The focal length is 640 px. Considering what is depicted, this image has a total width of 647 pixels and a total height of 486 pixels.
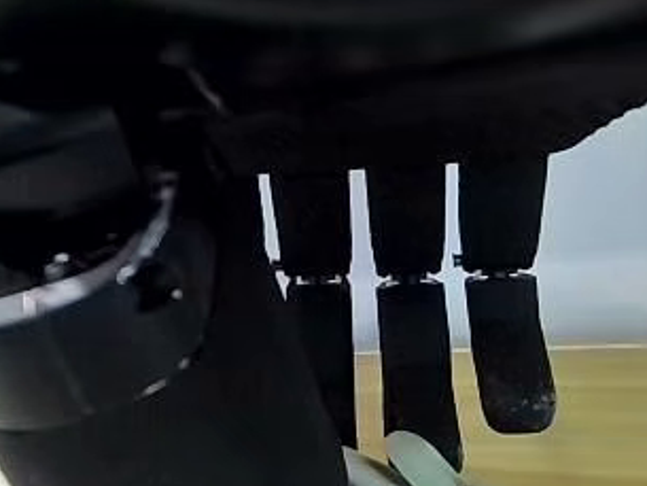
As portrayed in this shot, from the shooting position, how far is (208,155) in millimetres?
64

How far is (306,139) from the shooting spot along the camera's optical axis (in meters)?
0.070

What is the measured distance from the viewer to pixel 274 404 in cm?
6.8

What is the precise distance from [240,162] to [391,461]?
0.063 m

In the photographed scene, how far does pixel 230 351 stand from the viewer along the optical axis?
63mm

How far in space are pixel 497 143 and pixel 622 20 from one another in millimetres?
21

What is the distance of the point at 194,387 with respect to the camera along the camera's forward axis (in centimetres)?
6.1

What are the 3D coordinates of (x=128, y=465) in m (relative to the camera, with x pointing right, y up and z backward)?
(-0.019, -0.022, -0.061)

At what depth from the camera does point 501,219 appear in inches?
5.68

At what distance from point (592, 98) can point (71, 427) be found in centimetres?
6.2

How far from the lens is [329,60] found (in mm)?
57

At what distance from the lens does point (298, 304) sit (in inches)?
4.85

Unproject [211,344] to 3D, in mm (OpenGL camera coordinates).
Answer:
(-11, -10, -62)

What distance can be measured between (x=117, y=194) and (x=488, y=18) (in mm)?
34

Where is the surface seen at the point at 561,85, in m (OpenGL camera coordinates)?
(0.023, 0.015, -0.066)

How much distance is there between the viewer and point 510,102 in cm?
6.7
